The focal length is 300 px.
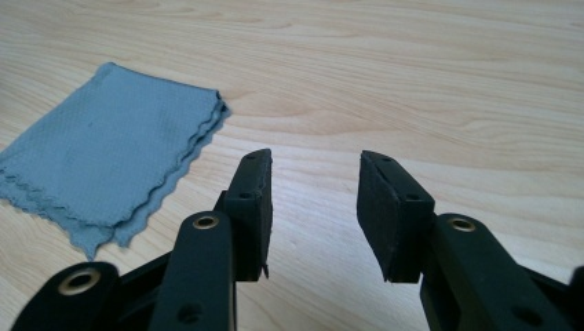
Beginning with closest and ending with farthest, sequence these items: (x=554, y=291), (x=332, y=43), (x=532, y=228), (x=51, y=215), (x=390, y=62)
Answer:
(x=554, y=291) < (x=532, y=228) < (x=51, y=215) < (x=390, y=62) < (x=332, y=43)

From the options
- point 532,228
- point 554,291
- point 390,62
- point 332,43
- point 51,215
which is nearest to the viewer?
point 554,291

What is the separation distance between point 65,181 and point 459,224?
0.223 metres

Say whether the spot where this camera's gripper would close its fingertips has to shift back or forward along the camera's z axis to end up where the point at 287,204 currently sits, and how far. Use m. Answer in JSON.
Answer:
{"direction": "forward", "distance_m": 0.054}

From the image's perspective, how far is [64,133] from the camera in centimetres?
22.3

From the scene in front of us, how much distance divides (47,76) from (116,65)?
82 mm

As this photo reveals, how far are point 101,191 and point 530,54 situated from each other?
312mm

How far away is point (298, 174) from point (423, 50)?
15.1 cm

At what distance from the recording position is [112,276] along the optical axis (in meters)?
0.056

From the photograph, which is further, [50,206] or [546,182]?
[50,206]

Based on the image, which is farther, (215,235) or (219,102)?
(219,102)

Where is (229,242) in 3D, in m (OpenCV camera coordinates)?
(-0.013, 0.016, 0.062)

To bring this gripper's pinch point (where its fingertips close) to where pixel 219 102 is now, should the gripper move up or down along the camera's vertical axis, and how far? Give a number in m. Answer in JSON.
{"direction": "up", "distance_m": 0.051}

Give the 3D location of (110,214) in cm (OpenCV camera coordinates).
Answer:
(-10.3, 2.8, 17.0)

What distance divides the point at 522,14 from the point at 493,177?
18.1 centimetres

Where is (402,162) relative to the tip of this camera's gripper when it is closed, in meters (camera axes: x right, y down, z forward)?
(0.056, -0.008, 0.063)

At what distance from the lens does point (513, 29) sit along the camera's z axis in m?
0.240

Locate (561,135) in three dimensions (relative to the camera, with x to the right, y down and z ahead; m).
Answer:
(0.158, -0.017, 0.174)

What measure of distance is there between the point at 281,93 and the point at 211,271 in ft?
0.602

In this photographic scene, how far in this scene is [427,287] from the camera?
0.070 metres

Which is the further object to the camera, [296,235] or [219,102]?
[219,102]

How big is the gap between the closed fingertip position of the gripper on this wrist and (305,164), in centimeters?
6.9

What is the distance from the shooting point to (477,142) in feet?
0.582

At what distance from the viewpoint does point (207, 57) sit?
0.263m

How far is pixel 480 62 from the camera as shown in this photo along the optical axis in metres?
0.220

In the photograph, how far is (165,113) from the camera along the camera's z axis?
0.713ft

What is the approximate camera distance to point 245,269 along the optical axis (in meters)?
0.075
